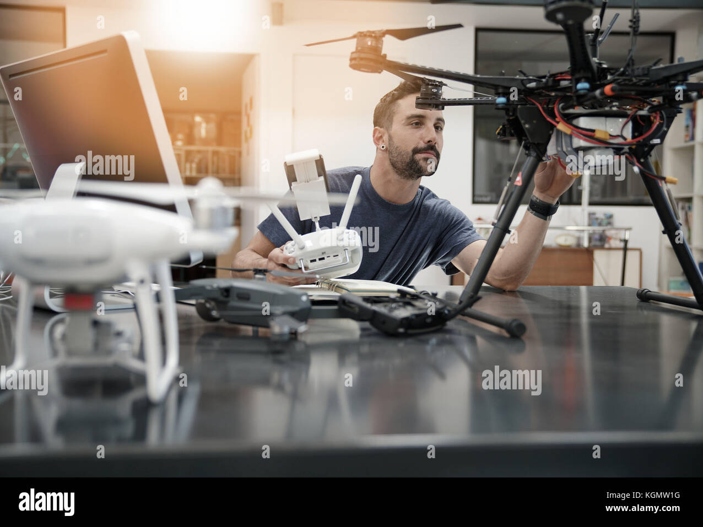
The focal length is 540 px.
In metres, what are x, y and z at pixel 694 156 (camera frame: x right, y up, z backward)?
(3.01, 0.94, -4.79)

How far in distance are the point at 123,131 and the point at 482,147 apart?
489cm

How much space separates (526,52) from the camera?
5.31 metres

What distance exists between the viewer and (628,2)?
463cm

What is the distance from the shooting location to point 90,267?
1.19 ft

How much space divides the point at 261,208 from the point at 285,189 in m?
0.29

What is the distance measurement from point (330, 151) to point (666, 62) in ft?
10.4

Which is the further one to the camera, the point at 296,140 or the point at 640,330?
the point at 296,140

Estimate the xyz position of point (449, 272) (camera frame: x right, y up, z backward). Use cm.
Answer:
(32, -3, -179)

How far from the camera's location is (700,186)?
15.4 ft

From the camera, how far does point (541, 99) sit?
773 millimetres

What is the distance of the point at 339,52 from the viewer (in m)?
4.84

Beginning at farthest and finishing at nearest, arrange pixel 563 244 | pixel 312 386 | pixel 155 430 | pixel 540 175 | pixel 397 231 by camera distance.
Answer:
pixel 563 244
pixel 397 231
pixel 540 175
pixel 312 386
pixel 155 430

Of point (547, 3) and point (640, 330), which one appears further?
point (640, 330)

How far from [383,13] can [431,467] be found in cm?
506

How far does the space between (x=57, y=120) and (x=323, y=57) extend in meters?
4.36

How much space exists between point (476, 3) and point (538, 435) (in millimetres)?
4849

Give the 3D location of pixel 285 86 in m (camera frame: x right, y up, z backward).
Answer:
(-0.59, 1.58, -4.84)

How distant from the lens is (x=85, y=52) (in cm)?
69

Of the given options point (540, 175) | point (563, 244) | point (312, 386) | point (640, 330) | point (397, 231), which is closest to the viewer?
point (312, 386)

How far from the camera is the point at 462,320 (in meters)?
0.79

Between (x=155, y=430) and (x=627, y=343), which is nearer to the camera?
(x=155, y=430)

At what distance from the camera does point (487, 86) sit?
775mm
